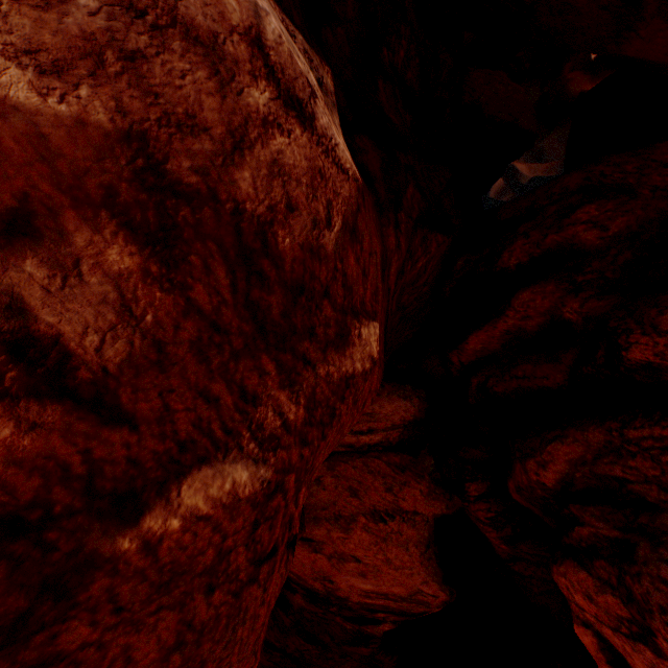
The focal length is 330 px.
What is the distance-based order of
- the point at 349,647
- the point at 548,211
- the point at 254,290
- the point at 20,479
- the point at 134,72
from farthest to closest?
the point at 349,647
the point at 548,211
the point at 254,290
the point at 134,72
the point at 20,479

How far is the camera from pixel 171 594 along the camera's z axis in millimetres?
2199

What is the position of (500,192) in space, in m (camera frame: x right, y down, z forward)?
(9.46, -8.04, 18.98)

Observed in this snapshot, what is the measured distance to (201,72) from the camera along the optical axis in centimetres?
214

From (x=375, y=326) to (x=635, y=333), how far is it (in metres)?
3.46

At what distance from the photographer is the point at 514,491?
6.46m

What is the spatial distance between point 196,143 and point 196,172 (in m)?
0.18

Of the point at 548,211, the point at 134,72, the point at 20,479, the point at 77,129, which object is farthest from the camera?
the point at 548,211

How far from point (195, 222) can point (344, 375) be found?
2046 mm

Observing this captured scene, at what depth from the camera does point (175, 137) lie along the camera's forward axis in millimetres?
1979

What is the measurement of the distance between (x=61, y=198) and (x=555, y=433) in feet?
21.0

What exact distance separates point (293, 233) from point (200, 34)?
4.44ft

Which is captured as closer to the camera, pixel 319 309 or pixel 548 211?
pixel 319 309

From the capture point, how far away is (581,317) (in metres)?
5.29

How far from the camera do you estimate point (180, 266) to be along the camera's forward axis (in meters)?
2.03

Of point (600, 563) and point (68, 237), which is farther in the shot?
point (600, 563)

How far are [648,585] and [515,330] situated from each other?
3929 mm

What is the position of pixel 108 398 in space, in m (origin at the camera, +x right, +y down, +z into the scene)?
(-1.17, 0.33, 1.73)

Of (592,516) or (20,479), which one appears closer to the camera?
(20,479)

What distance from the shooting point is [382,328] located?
16.8ft

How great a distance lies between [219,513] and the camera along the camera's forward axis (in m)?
2.33

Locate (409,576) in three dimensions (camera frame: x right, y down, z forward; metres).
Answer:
(1.95, 6.25, 8.60)

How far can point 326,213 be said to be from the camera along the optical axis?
10.0ft
